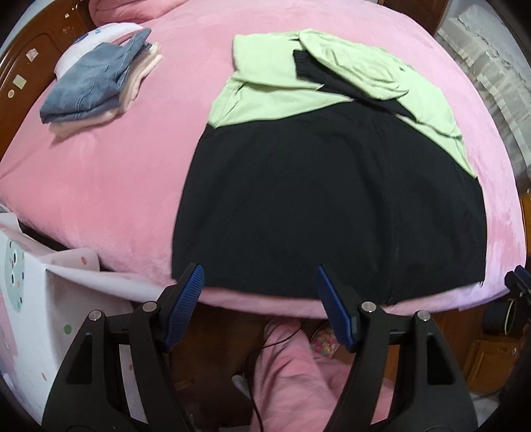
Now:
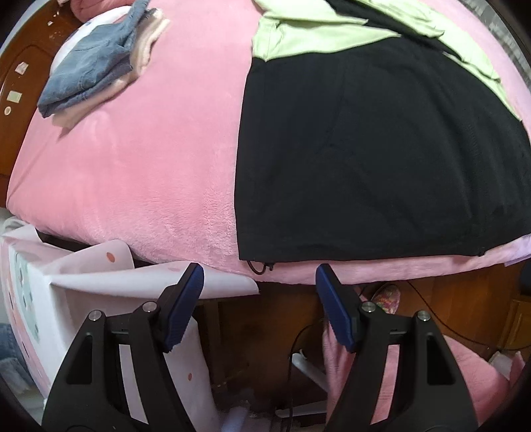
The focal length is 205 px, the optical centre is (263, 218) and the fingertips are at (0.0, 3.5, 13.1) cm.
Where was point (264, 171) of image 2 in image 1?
[194, 220]
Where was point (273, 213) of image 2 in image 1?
[197, 251]
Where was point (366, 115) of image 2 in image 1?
[284, 181]
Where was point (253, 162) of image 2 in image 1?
[188, 212]
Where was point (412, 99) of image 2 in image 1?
[335, 165]
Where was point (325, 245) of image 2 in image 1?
[233, 279]
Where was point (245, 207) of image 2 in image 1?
[178, 243]
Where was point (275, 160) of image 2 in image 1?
[203, 213]
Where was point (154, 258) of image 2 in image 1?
[115, 267]
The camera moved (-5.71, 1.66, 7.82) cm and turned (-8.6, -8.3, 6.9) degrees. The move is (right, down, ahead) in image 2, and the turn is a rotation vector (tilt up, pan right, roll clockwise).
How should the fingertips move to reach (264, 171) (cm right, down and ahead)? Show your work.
Match in image 1: (194, 220)
Lens distortion: too large to triangulate
Depth ≈ 19.9 cm
Right of the camera = (x - centre x) × depth / focal length = (264 - 263) × 19.9 / 205 = 0.1 cm
Down from the camera = (y - centre y) × depth / focal length = (171 - 218) × 19.9 / 205 = -4.6 cm
From the fingertips = (right, down, depth) - fingertips = (0.1, -4.6, 19.9) - (0.0, 3.5, 13.1) = (0.1, -8.1, 6.8) cm
Between the fingers? no
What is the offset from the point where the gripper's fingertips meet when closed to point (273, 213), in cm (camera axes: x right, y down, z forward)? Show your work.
Match in image 1: (197, 251)
Lens distortion: too large to triangulate
Depth ≈ 19.8 cm
Right of the camera = (x - centre x) × depth / focal length = (273 - 263) × 19.8 / 205 = 1.0 cm
Down from the camera = (y - centre y) × depth / focal length = (213 - 218) × 19.8 / 205 = -0.5 cm
From the fingertips = (right, down, depth) - fingertips = (1.0, -0.5, 19.8) - (0.0, 3.5, 13.1) = (1.0, -4.0, 6.7) cm
Between the fingers? no
